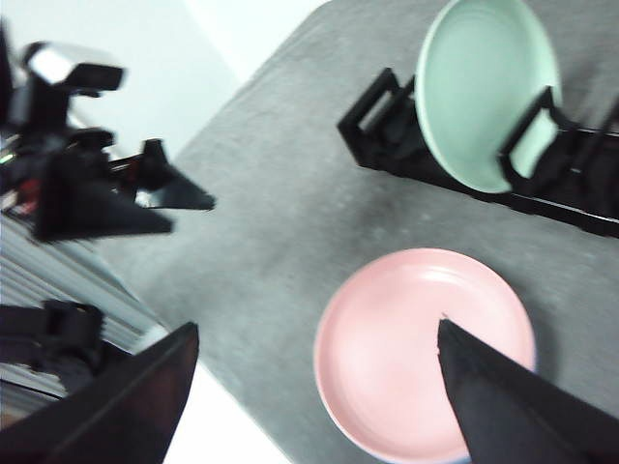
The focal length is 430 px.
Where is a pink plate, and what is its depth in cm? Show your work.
Pixel: (379, 379)
Edge pixels: (351, 440), (483, 265)
Size in pixels = sqrt((483 - 351)^2 + (440 - 265)^2) = 219 px
True size ≈ 20.3 cm
Depth = focal length * true size / size in pixels = 430 * 20.3 / 219 = 39.9 cm
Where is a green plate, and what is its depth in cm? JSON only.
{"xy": [486, 58], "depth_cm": 45.4}
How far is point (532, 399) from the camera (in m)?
0.080
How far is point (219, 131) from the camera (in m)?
0.903
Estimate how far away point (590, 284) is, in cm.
39.2
